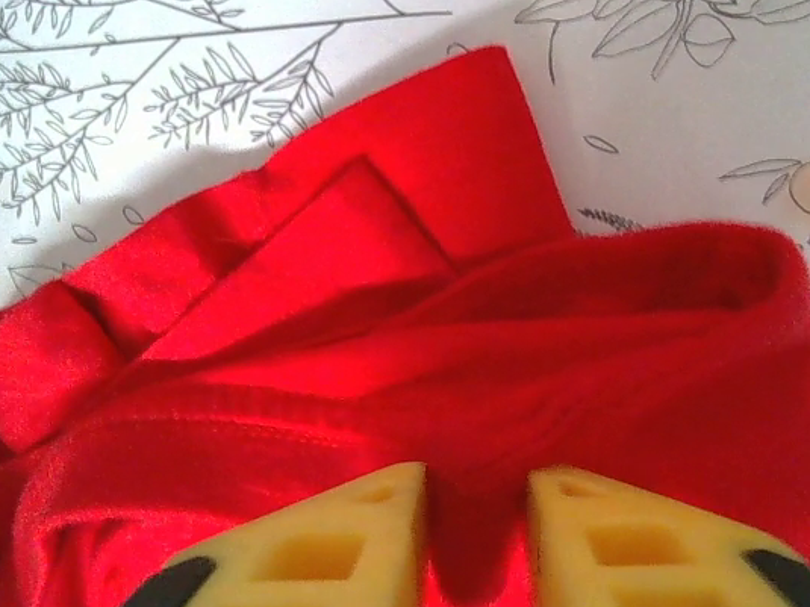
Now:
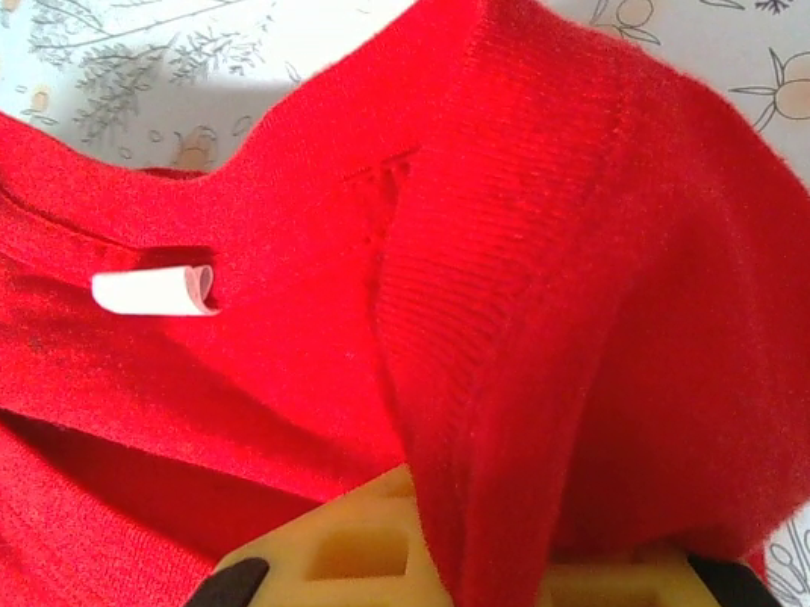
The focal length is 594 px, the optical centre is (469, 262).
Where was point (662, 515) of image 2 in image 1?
moved
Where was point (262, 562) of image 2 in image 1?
on the gripper
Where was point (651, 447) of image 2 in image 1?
out of view
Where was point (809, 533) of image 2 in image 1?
out of view
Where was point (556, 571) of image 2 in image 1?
on the gripper
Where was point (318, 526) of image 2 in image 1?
on the gripper
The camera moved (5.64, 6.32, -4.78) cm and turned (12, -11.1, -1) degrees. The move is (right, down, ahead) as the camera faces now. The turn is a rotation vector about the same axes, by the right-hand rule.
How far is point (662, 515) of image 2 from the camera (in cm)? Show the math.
In image 1: it moved, so can't triangulate
Depth: about 6.5 cm
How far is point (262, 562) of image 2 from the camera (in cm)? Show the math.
In image 1: it moves with the camera, so can't triangulate
Depth: about 6.3 cm
